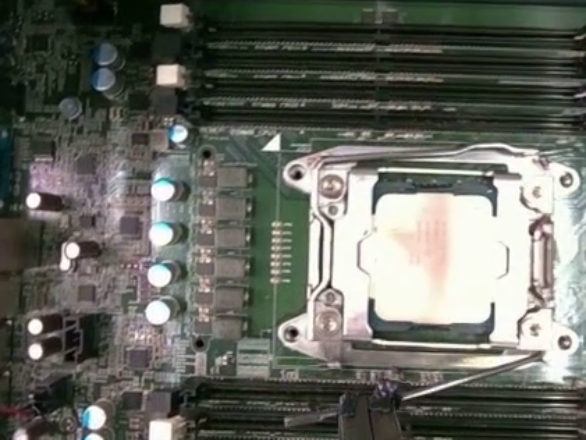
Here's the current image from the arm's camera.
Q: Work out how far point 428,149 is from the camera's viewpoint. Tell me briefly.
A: Estimated at 7.5 in.
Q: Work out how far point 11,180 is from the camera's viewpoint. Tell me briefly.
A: Point 11,180 sits about 8.1 in away.
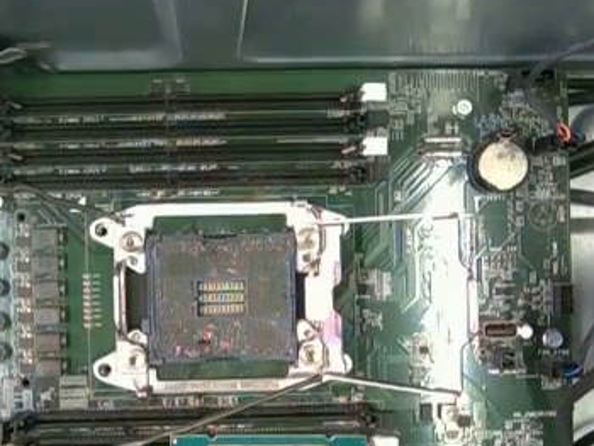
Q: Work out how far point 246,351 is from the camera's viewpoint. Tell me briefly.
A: Estimated at 10.5 in.
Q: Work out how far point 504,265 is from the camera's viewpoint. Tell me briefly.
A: Point 504,265 sits about 11.2 in away.
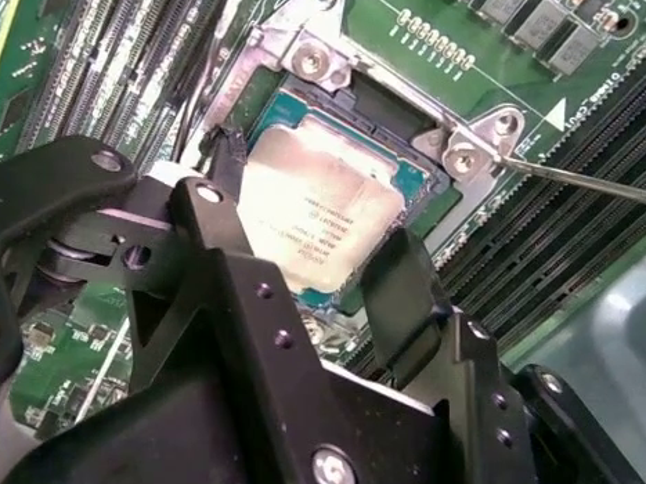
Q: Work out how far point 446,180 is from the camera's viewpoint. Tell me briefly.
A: Estimated at 5.9 in.
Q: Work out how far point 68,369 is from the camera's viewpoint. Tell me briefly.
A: Point 68,369 sits about 7.5 in away.
